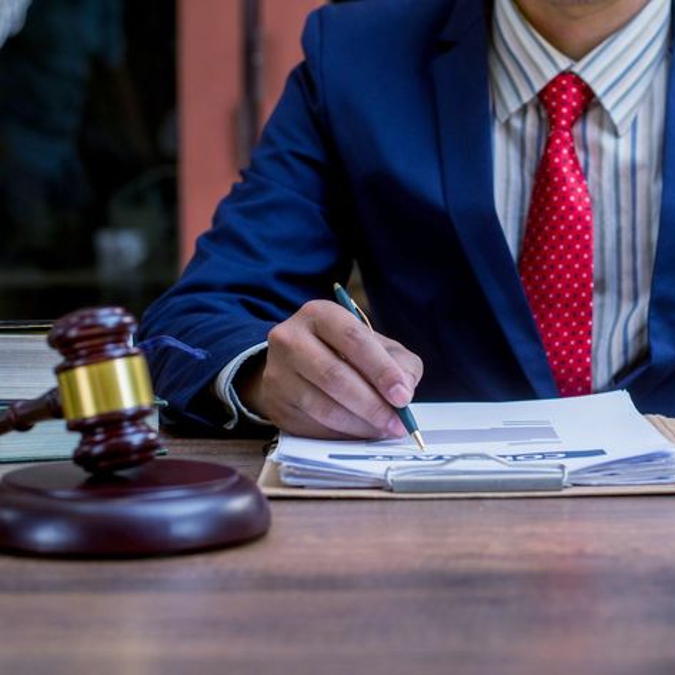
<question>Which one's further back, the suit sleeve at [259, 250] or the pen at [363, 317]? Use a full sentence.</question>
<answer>Of the pair the suit sleeve at [259, 250] and the pen at [363, 317], the one farther out is the suit sleeve.</answer>
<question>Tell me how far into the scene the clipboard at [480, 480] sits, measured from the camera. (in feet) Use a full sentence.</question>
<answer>By my estimate, the clipboard at [480, 480] is 4.0 ft from the camera.</answer>
